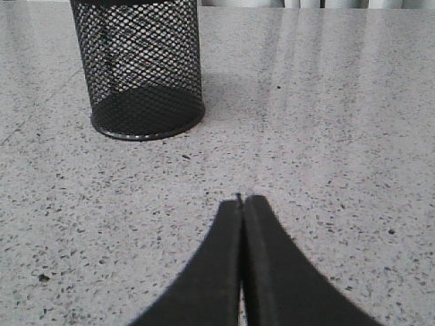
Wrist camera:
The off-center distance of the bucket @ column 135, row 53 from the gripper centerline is six centimetres left.
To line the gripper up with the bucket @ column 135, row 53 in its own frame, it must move one centimetre up.
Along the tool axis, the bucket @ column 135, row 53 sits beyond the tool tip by sixteen centimetres.
